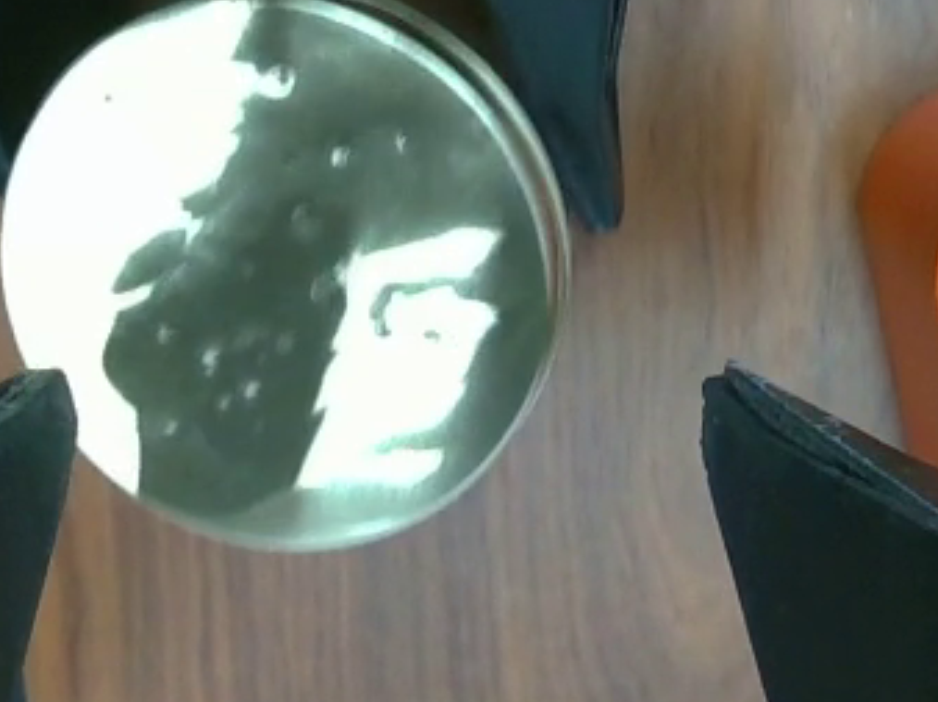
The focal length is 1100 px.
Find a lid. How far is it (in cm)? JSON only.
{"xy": [287, 231], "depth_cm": 15.2}
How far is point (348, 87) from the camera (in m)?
0.15
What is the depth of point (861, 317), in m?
0.22
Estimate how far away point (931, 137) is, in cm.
18.3
